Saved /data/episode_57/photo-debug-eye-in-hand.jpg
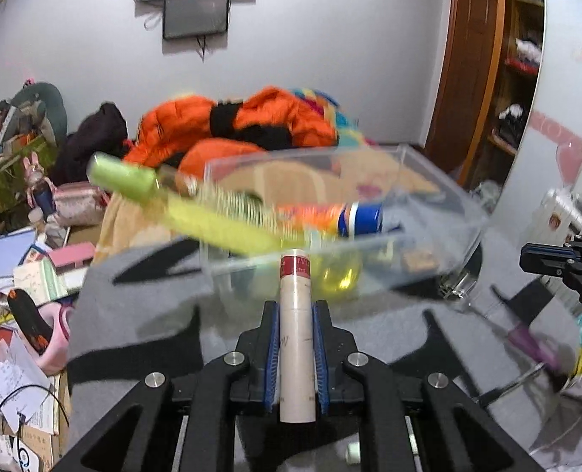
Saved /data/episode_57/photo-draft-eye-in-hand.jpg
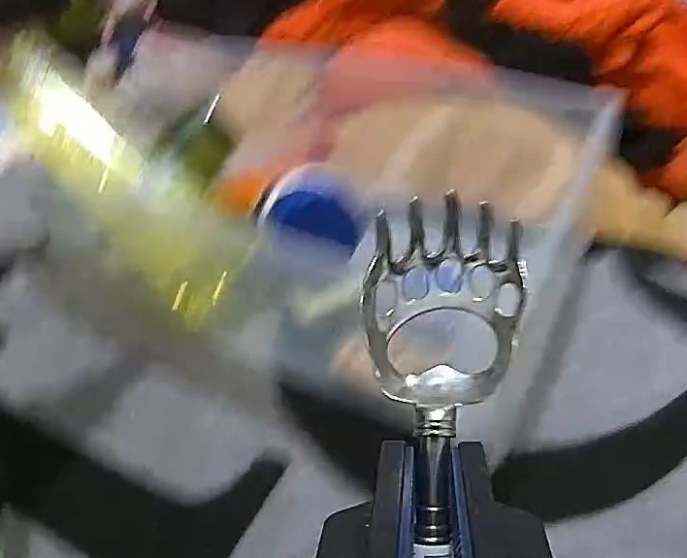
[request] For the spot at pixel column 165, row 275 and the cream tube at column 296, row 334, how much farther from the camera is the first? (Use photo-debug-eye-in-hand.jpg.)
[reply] 137 mm
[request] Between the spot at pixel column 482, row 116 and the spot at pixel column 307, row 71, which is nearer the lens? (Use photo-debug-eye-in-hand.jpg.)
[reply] The spot at pixel column 482, row 116
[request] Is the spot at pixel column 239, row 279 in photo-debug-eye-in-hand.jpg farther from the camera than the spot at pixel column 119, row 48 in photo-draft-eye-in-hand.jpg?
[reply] No
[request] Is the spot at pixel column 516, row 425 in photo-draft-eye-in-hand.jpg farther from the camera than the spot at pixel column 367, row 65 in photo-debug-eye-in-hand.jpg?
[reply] No
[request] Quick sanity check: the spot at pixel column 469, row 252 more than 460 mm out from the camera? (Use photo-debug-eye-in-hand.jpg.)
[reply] No
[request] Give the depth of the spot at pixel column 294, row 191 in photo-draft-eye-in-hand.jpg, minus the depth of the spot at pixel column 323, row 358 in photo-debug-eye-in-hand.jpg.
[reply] 177 mm
